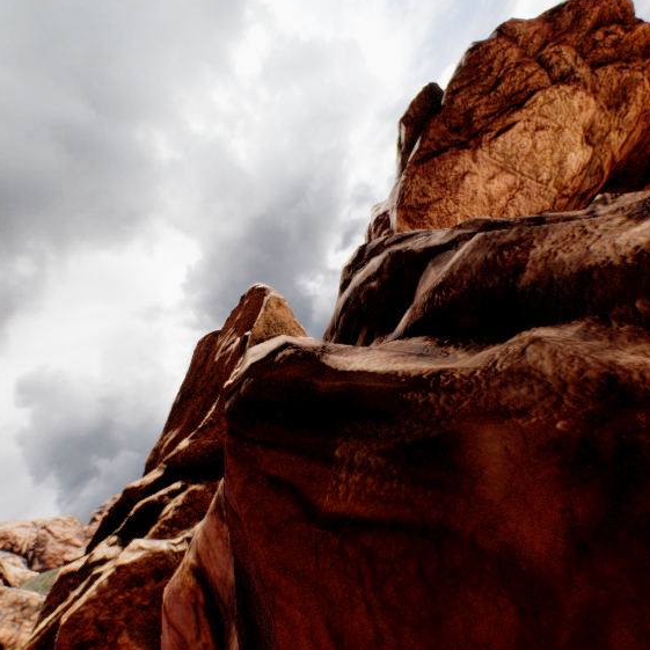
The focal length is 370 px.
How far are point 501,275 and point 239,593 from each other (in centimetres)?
570

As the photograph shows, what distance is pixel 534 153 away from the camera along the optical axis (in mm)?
24311

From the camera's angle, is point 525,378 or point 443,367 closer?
point 525,378

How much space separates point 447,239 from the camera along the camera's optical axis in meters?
7.50

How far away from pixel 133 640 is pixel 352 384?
36.7ft

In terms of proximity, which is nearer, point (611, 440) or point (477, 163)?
point (611, 440)

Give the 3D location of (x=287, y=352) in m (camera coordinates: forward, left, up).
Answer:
(5.18, 0.53, -0.40)

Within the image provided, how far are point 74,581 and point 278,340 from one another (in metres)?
13.6

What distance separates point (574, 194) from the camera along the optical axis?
84.0 feet

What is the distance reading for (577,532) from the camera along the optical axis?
2.53 m

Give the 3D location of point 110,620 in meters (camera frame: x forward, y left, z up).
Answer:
(10.01, 5.96, -8.20)

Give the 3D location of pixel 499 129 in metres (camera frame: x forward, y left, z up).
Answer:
(24.81, -11.39, 12.80)

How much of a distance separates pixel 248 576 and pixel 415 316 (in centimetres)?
444

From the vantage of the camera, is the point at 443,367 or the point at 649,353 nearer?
the point at 649,353

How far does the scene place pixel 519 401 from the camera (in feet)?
10.2

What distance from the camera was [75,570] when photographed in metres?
13.1

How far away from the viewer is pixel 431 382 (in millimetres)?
3745

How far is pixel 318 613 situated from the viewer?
311 cm

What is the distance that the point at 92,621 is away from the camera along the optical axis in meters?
9.87

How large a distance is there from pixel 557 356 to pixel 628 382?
53cm

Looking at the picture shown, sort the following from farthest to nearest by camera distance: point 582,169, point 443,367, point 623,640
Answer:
1. point 582,169
2. point 443,367
3. point 623,640

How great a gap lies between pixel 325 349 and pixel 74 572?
14323 mm

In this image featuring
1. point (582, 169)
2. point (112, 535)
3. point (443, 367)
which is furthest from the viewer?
point (582, 169)
